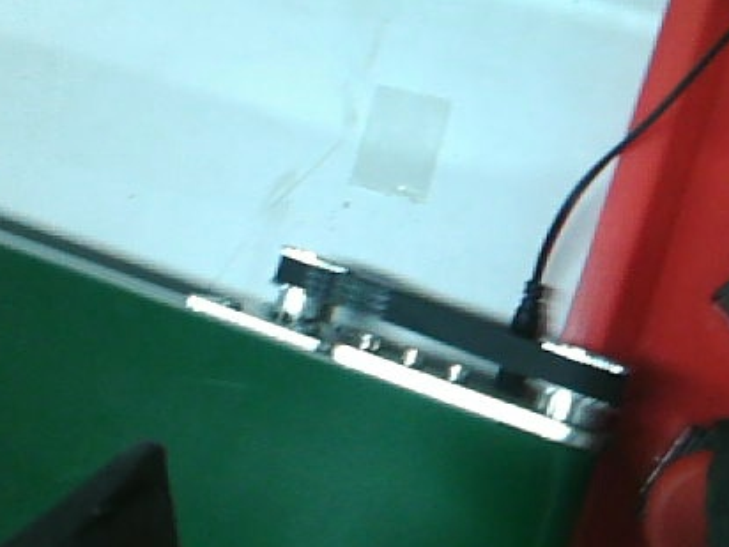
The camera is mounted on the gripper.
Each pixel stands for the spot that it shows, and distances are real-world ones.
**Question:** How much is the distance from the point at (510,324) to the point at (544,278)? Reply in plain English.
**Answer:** The vector from the point at (510,324) to the point at (544,278) has a length of 20 mm.

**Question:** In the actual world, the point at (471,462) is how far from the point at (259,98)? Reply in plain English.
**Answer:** As the crow flies, the point at (471,462) to the point at (259,98) is 172 mm.

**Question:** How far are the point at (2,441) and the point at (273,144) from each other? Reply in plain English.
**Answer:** The actual distance between the point at (2,441) and the point at (273,144) is close to 138 mm.

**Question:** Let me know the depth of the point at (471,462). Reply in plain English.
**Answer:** The point at (471,462) sits 234 mm from the camera.

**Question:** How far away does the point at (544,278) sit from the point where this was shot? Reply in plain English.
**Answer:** The distance between the camera and the point at (544,278) comes out to 297 mm.

